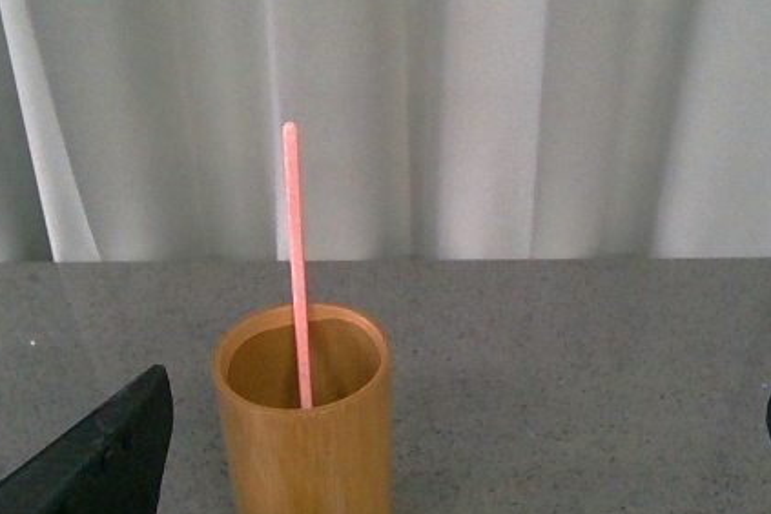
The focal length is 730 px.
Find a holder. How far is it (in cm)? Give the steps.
Pixel: (303, 463)
Opposite edges: (229, 455), (391, 450)
Span in the image = sqrt((391 - 229)^2 + (455 - 450)^2) = 162 px
Physical span: about 7.6 cm
Depth = focal length * physical span / span in the image = 730 * 7.6 / 162 = 34.2 cm
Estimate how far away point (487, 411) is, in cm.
48.8
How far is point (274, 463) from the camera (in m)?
0.321
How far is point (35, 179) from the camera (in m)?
0.652
